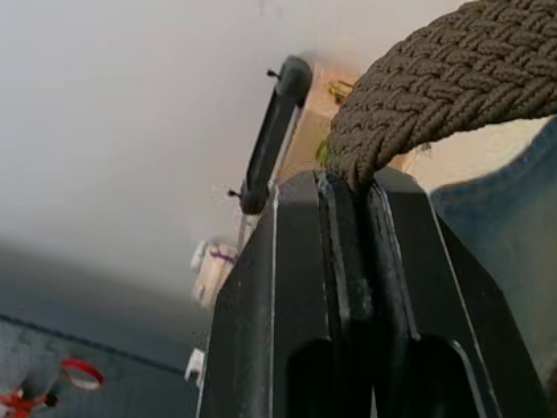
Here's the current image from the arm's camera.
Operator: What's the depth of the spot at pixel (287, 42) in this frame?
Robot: 673 mm
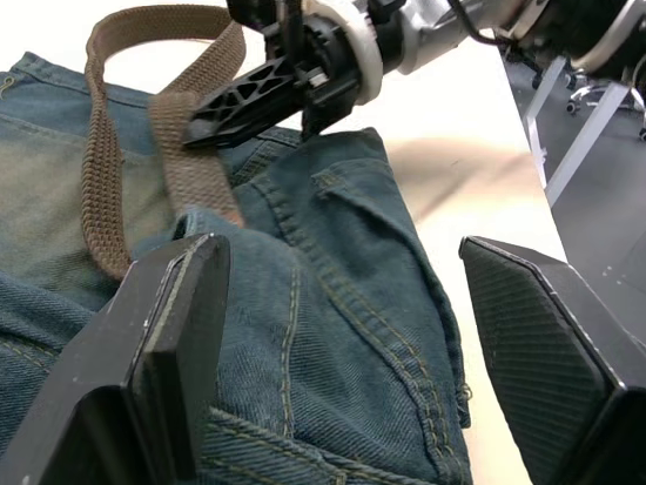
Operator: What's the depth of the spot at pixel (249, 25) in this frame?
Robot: 284 mm
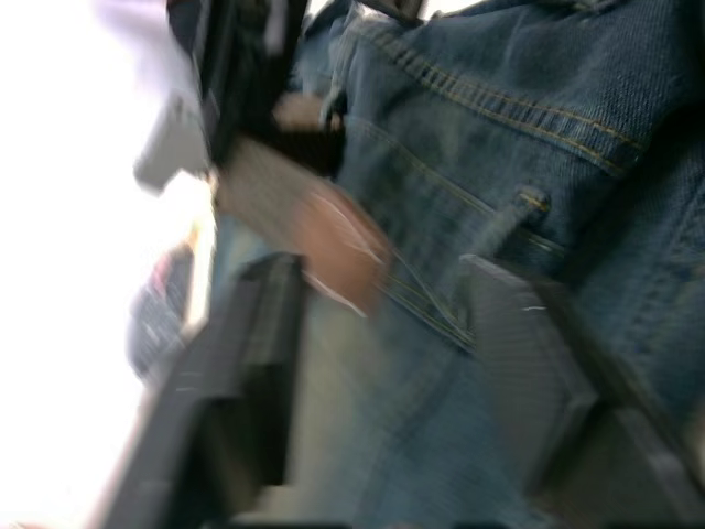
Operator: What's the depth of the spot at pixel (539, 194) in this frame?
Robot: 134 mm
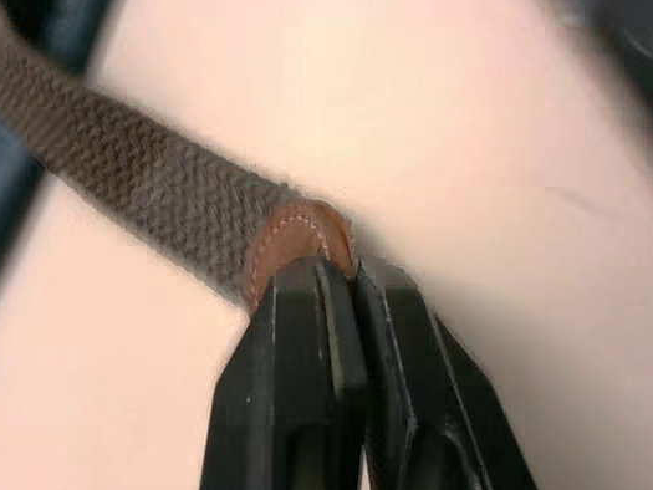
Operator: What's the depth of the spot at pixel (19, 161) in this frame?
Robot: 173 mm
